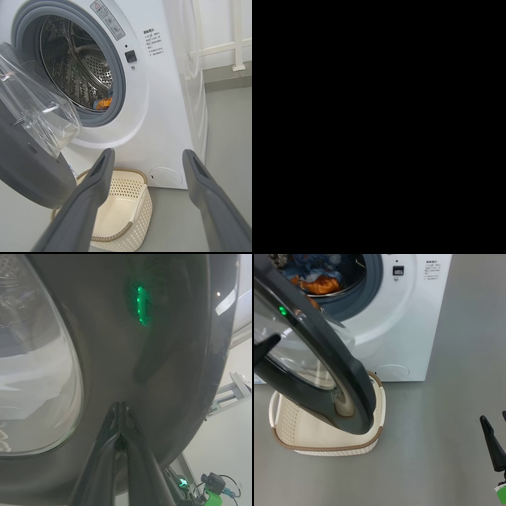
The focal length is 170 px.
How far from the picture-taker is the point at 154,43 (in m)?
0.303

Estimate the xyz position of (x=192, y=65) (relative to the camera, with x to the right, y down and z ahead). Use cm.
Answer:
(17.9, -16.3, 44.4)

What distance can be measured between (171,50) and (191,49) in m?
0.186

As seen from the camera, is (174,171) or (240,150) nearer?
(174,171)

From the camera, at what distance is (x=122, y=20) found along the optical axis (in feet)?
1.033

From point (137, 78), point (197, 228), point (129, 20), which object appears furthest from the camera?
point (197, 228)

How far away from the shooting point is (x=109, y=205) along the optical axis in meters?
0.617

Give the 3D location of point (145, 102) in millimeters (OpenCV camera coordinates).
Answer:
(46, -55, 394)

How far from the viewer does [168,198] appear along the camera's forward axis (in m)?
0.539

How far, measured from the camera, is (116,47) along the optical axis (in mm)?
355

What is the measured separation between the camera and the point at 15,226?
706 mm

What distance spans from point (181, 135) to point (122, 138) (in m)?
0.176

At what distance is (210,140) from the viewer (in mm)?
673

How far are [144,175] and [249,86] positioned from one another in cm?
81.2

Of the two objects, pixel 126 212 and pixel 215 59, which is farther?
pixel 215 59

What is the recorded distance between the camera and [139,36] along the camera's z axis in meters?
0.306

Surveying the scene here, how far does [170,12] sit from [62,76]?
492mm

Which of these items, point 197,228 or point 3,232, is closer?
point 197,228

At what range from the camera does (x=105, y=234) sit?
53.1 centimetres

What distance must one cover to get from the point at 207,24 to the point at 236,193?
889mm

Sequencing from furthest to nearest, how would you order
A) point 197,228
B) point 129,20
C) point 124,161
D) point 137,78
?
point 124,161, point 197,228, point 137,78, point 129,20

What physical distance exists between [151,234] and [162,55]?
1.513 ft

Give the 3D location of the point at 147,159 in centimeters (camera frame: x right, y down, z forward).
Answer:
(6.3, 9.9, 49.9)
